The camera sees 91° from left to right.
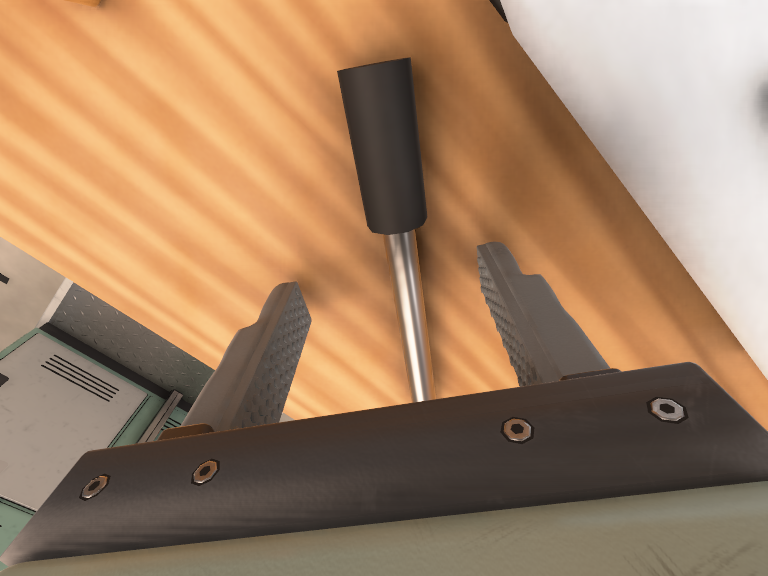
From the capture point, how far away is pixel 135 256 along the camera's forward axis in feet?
0.52

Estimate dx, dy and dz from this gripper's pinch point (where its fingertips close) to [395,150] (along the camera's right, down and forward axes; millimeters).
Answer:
(1, -40, -38)

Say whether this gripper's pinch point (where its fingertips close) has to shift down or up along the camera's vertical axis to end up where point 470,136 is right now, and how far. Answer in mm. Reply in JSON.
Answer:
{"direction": "up", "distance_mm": 52}

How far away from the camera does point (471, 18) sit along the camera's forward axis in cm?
11.7

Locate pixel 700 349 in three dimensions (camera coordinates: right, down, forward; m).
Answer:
(0.147, 0.029, 0.177)

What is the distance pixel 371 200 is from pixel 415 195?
0.01 meters

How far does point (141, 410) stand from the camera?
877 millimetres

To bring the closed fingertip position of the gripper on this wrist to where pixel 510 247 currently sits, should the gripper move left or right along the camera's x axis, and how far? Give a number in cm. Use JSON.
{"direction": "right", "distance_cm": 4.9}

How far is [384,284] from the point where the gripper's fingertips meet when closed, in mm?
10

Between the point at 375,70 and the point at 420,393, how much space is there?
0.434ft

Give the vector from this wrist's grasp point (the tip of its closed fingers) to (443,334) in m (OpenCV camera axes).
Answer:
(0.025, 0.023, 0.022)

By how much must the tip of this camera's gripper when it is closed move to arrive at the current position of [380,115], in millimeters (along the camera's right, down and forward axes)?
(-3, -48, -43)

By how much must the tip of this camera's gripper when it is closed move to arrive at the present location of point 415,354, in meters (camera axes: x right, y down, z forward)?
(0.011, 0.030, 0.012)

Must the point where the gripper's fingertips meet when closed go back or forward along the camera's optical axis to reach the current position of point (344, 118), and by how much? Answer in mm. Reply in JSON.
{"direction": "back", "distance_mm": 22}

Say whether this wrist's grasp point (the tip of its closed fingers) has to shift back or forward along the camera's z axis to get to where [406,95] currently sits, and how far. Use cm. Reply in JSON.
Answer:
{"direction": "back", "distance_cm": 4.3}

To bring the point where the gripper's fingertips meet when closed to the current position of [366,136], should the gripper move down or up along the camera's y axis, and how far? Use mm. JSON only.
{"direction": "up", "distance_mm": 44}

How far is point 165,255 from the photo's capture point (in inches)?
6.22

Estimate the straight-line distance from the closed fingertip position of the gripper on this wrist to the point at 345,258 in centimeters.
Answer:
2.2

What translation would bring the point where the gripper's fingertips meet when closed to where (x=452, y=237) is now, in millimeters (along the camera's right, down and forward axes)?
(25, -19, -1)

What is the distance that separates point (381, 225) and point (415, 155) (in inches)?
0.98
